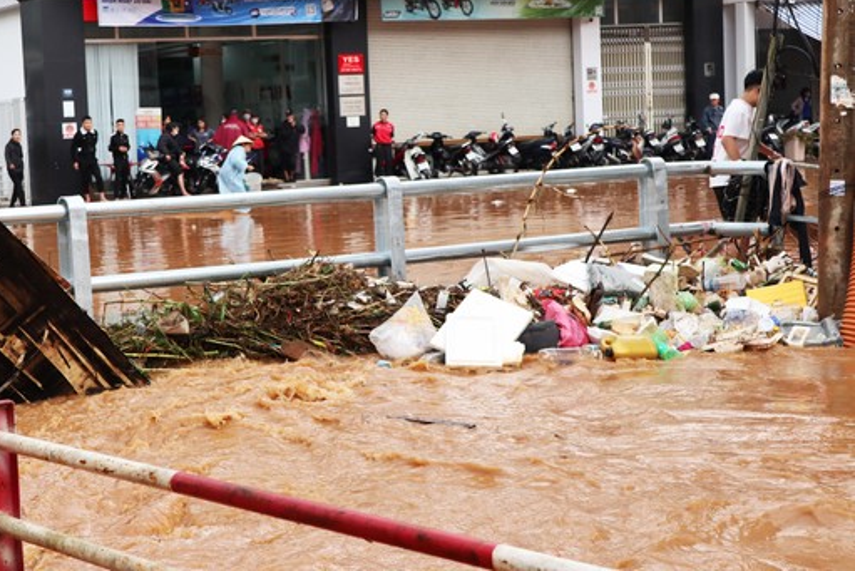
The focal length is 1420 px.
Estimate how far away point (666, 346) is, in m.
8.711
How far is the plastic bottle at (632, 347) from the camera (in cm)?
863.3
